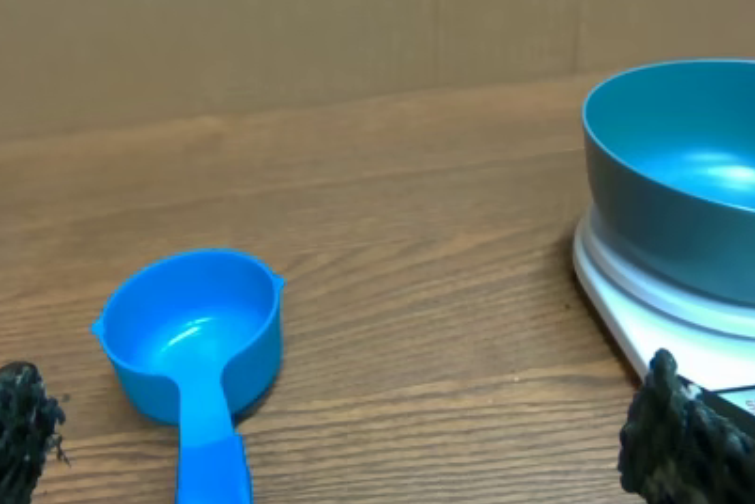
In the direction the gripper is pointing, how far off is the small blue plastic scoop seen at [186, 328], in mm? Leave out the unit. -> 191
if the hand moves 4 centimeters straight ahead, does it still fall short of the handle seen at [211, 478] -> Yep
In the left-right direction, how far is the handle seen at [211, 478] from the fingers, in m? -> left 0.048
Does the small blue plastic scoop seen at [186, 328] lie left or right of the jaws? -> left
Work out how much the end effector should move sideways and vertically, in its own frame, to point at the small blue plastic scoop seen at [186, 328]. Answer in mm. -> left 88; down 144
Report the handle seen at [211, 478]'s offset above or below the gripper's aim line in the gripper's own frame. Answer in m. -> down 0.115
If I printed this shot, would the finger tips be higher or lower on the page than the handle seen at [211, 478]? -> Higher
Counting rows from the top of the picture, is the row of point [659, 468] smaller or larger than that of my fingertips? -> Larger
